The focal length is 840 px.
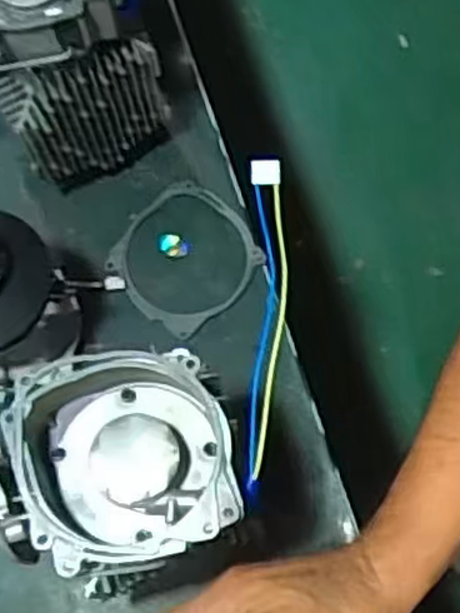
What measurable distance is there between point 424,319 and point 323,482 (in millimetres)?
842

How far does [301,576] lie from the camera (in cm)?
43.0

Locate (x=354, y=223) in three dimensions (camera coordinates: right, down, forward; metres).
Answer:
(0.229, -0.149, 1.537)

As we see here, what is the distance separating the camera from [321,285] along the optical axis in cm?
148.9

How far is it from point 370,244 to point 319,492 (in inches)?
35.90

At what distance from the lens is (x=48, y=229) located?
0.755 metres

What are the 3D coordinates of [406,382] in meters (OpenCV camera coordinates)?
(0.306, 0.131, 1.419)

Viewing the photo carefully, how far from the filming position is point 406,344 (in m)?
1.439

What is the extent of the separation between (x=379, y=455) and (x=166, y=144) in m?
0.770

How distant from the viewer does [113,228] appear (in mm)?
762

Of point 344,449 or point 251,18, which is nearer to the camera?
point 344,449

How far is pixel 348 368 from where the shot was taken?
4.668 feet

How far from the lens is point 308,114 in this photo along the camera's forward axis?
163.9 centimetres

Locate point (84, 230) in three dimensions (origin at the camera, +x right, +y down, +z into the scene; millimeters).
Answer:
(-125, -64, 760)

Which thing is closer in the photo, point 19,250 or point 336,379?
point 19,250

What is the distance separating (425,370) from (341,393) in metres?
0.154

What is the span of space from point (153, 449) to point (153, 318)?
0.243 meters

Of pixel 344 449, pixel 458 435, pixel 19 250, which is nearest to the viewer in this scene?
pixel 458 435

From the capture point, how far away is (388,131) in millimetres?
1593

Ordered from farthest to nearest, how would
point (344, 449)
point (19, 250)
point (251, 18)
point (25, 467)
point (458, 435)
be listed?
point (251, 18) → point (344, 449) → point (19, 250) → point (25, 467) → point (458, 435)

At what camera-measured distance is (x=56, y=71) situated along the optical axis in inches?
24.46

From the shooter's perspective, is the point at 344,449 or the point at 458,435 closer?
the point at 458,435

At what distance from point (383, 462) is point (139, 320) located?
0.764 m
